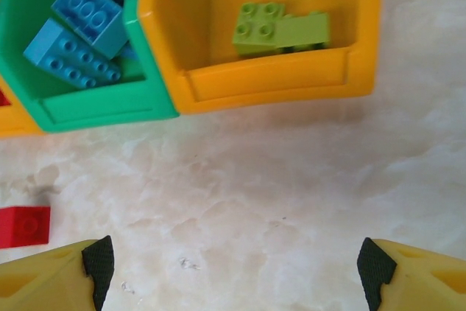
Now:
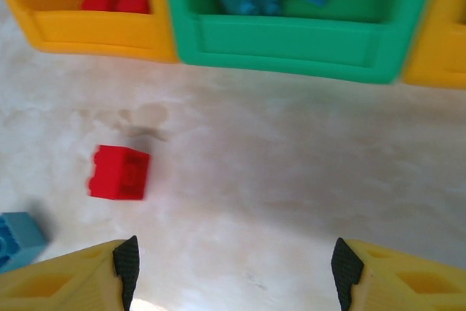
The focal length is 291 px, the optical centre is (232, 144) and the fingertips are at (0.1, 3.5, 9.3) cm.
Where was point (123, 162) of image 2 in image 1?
[15, 218]
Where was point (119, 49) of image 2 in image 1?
[8, 133]
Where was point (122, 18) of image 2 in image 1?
out of view
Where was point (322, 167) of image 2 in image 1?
[162, 187]
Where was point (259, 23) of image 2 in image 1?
[79, 96]
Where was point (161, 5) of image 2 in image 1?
[13, 98]
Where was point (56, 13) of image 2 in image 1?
out of view
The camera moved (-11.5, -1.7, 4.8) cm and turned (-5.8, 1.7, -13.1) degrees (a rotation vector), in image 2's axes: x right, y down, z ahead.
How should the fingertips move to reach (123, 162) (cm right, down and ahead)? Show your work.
In image 1: (15, 218)
Lens distortion: small
Corrected for the turn = (15, 218) rotated by (5.8, -1.7, 13.1) degrees = (-4, 137)
Shift in x = -4 - 123 = -127 px
Pixels from centre = -4 - 232 = -236 px
Depth = (focal length × move right - pixels from centre × move ahead) / shift = (291 × (-11.5) - (-236) × 4.8) / (-127) = (-3346.5 - (-1132.8)) / (-127) = -2213.7 / (-127) = 17.4 cm
Right of the camera = (x - centre x) × depth / focal length = (123 - 232) × 17.4 / 291 = -6.5 cm
Down from the camera = (y - centre y) × depth / focal length = (162 - 144) × 17.4 / 291 = 1.1 cm
Offset = (right, down, depth) - fingertips = (-6.5, 1.1, 17.4) - (0.1, 3.5, 9.3) = (-6.6, -2.4, 8.1) cm
Between the fingers? no
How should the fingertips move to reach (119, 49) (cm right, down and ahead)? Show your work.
In image 1: (8, 133)
Lens distortion: small
Corrected for the turn = (8, 133) rotated by (5.8, -1.7, 13.1) degrees = (2, 49)
Shift in x = 2 - 119 = -117 px
Pixels from centre = 2 - 232 = -230 px
Depth = (focal length × move right - pixels from centre × move ahead) / shift = (291 × (-11.5) - (-230) × 4.8) / (-117) = (-3346.5 - (-1104)) / (-117) = -2242.5 / (-117) = 19.2 cm
Right of the camera = (x - centre x) × depth / focal length = (119 - 232) × 19.2 / 291 = -7.5 cm
Down from the camera = (y - centre y) × depth / focal length = (49 - 144) × 19.2 / 291 = -6.3 cm
Offset = (right, down, depth) - fingertips = (-7.5, -6.3, 19.2) - (0.1, 3.5, 9.3) = (-7.6, -9.8, 9.9) cm
Between the fingers? no
